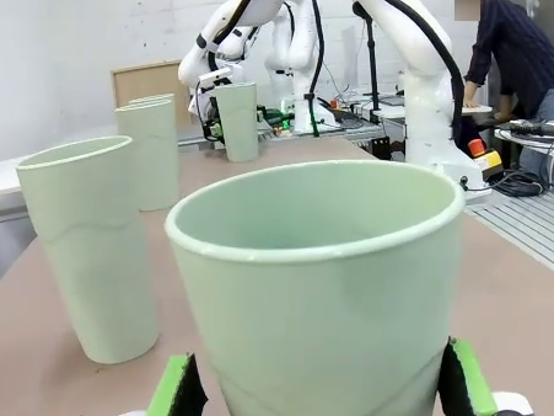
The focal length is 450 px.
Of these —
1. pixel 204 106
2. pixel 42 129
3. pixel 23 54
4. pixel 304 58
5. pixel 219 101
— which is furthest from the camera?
pixel 42 129

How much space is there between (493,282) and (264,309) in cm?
35.4

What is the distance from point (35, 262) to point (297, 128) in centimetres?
186.1

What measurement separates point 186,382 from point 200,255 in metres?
0.054

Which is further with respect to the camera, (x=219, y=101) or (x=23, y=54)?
(x=23, y=54)

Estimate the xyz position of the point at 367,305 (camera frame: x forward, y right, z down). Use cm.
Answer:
(8.3, 1.7, 1.9)

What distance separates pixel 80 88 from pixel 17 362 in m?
3.629

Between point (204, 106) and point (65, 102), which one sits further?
point (65, 102)

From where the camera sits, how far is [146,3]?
132.67 inches

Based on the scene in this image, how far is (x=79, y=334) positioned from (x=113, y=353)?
0.105 ft

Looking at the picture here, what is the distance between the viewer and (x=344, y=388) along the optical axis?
92mm

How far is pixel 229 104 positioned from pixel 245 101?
3.4 centimetres

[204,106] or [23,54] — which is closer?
[204,106]

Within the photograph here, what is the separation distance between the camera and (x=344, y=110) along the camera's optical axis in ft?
8.875

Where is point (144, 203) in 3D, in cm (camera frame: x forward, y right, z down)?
(67.7, -20.7, -0.8)

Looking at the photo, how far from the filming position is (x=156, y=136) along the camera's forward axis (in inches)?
25.20

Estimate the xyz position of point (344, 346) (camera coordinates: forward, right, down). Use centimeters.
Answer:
(8.7, 1.4, 2.8)

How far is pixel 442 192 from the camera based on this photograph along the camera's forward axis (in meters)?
0.115

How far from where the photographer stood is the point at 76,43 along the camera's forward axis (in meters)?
3.333

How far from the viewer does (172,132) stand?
66.7 centimetres

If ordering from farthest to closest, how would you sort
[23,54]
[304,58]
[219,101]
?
[23,54], [304,58], [219,101]

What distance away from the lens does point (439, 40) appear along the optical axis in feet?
2.725

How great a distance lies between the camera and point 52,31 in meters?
3.237
